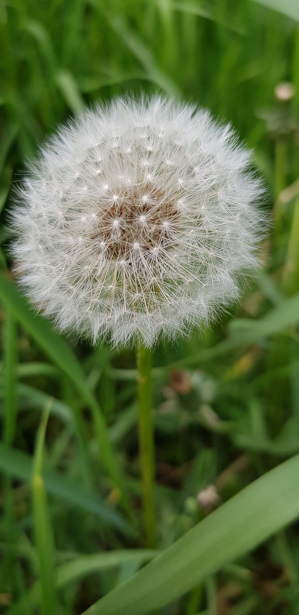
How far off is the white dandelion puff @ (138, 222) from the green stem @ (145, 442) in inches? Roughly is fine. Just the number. 2
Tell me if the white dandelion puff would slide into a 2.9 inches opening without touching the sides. Yes.
